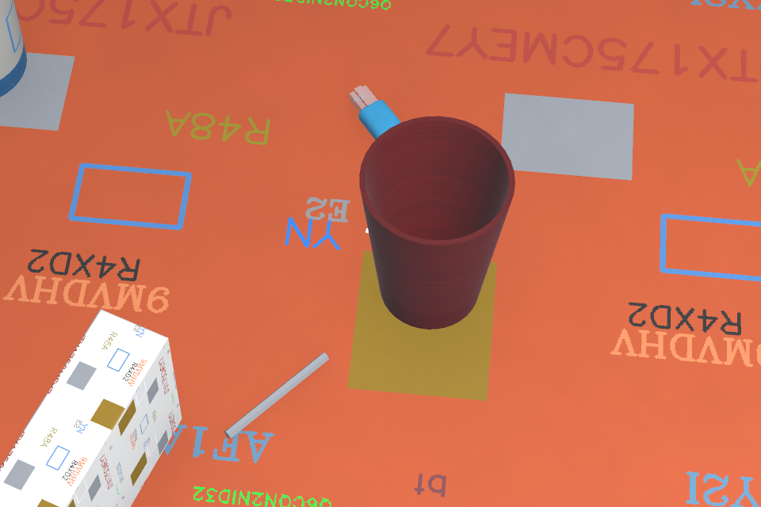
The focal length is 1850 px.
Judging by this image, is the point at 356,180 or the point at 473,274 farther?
the point at 356,180

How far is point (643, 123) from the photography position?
109.9 cm

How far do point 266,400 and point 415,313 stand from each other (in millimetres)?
94

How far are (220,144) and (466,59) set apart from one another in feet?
0.523

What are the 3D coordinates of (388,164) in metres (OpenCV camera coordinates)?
(0.004, -0.047, 0.978)

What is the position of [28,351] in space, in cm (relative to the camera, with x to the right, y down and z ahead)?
(-19.2, 5.4, 101.2)

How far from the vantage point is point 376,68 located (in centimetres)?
111.8

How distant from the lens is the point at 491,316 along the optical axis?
1028mm

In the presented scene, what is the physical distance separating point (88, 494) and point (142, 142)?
26.7 cm

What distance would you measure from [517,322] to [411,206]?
0.087 meters

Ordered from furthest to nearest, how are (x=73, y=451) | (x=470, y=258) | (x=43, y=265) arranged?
1. (x=43, y=265)
2. (x=470, y=258)
3. (x=73, y=451)

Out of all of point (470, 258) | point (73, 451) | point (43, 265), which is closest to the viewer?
point (73, 451)

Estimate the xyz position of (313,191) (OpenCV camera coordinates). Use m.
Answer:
(-0.039, -0.036, 1.070)

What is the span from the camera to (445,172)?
99.8 cm

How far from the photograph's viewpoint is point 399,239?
93.2 cm

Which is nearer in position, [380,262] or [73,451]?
[73,451]

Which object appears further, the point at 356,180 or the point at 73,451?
the point at 356,180

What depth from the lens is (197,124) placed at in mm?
1094

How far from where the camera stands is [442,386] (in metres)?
1.005

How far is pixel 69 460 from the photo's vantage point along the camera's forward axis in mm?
879

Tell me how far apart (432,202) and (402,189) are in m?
0.024

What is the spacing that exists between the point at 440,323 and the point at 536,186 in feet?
0.368

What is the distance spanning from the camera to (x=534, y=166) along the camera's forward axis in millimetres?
1082
